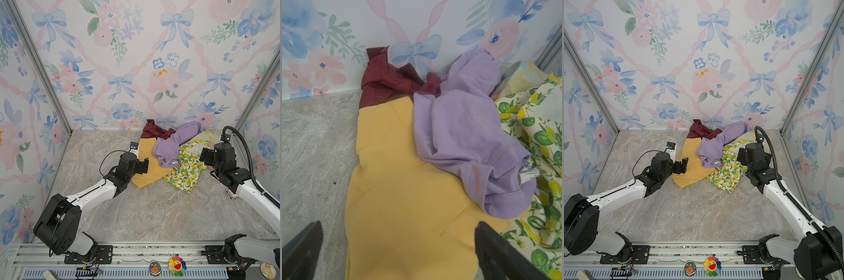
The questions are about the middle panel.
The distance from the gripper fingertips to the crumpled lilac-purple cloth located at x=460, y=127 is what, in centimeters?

20.6

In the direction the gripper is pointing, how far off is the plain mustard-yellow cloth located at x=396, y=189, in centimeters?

11.1

